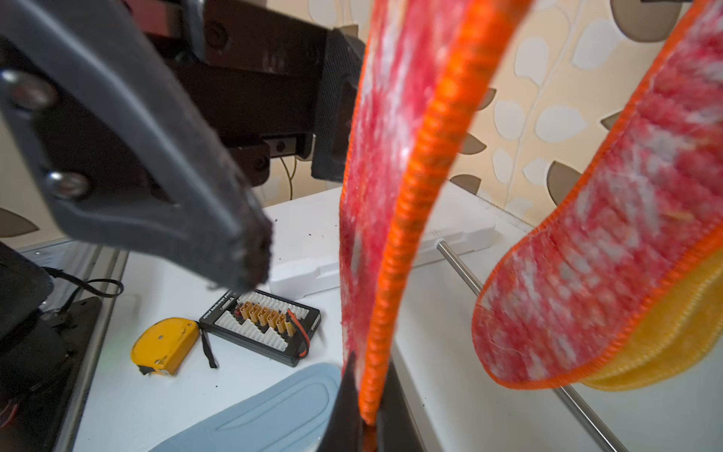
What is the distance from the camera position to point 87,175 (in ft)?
0.219

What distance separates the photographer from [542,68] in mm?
459

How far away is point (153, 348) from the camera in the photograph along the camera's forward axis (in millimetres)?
300

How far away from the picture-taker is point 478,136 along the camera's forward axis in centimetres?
60.2

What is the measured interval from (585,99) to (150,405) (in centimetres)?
71.1

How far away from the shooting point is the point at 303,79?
0.117 m

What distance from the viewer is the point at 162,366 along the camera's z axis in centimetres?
28.6

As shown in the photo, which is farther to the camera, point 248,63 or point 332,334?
point 332,334

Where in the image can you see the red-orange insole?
(391, 156)

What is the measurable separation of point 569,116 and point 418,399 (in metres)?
0.486

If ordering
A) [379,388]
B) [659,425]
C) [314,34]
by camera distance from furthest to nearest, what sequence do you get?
[659,425] → [314,34] → [379,388]

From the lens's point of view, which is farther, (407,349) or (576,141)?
(576,141)

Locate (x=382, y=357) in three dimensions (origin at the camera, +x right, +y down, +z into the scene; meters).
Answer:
(0.003, 0.028, 0.057)

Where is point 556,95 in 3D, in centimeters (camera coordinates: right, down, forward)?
(33.5, -20.7, 44.8)

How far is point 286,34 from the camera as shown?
0.349 ft

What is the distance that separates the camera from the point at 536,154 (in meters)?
0.497

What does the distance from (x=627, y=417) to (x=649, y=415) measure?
24mm

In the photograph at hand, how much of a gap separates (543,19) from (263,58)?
0.551 m
